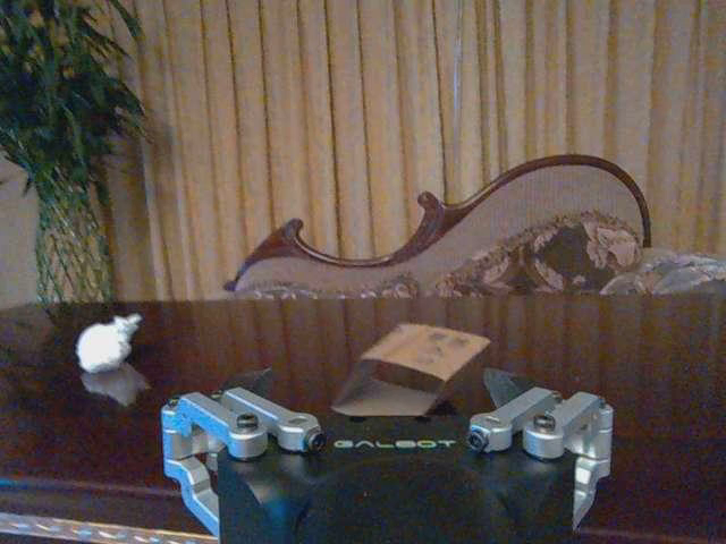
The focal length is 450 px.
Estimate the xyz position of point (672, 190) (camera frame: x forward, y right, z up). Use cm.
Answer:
(208.7, 148.5, 40.1)

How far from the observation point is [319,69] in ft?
7.44

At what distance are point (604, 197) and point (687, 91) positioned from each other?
906 mm

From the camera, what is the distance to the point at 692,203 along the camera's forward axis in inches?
82.33

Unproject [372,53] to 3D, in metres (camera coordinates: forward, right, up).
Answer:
(2.207, 0.069, 1.109)

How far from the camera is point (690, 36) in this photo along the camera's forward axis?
196.7 centimetres

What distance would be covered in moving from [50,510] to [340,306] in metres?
0.38

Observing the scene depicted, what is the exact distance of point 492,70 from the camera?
213.0 centimetres

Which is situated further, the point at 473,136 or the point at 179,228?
the point at 179,228

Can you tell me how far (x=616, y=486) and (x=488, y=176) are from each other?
213.4 centimetres

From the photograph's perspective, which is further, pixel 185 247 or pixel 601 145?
pixel 185 247

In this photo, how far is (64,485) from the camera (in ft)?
0.82

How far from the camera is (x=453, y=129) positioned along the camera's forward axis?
218.8 cm

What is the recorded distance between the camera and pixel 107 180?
8.224 feet

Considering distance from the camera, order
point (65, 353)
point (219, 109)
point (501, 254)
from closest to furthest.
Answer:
point (65, 353) < point (501, 254) < point (219, 109)

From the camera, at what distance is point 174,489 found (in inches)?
9.38

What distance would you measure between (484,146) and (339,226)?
84.0 cm

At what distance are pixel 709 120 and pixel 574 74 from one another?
2.073 feet

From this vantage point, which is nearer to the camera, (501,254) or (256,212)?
(501,254)

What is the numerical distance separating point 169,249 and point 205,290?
0.32m

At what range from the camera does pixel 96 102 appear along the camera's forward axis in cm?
186.2

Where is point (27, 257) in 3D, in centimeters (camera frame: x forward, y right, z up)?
(261.9, -197.5, 10.4)

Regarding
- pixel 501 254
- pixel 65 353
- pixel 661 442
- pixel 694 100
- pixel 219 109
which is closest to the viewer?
pixel 661 442
